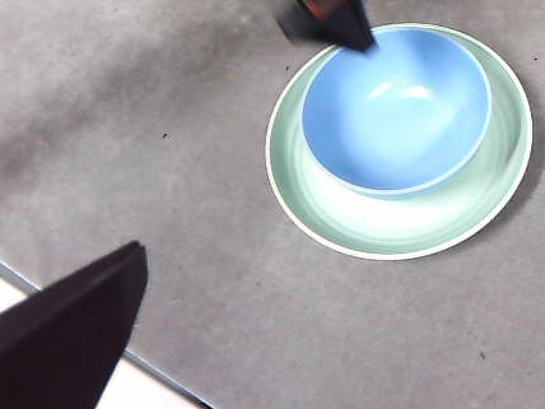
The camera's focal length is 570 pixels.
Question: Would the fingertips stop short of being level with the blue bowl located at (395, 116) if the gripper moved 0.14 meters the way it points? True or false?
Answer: True.

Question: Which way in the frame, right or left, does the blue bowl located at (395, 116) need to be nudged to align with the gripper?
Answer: Left.

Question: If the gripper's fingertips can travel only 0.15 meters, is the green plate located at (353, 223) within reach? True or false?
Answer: False.

